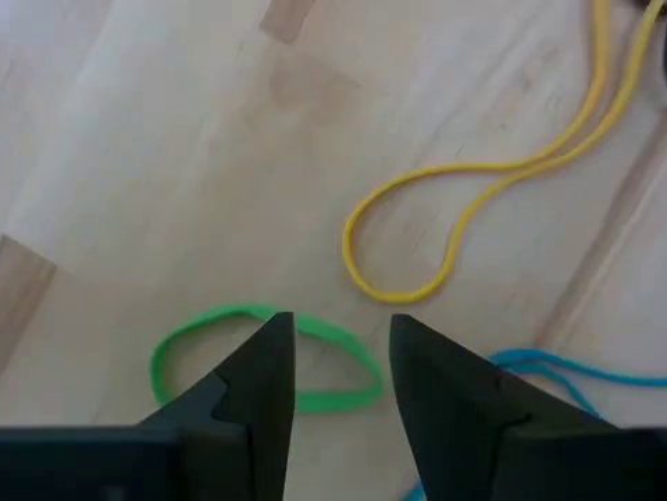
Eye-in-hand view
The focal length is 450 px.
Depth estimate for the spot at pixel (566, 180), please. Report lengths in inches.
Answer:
5.4 in
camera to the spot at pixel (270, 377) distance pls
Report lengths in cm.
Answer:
7.1 cm
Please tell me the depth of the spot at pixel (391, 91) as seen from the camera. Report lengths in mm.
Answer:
137 mm
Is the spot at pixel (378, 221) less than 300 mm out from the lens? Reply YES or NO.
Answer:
YES
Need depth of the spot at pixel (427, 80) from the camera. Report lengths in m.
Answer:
0.137 m
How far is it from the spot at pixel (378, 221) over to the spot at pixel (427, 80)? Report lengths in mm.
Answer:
45 mm
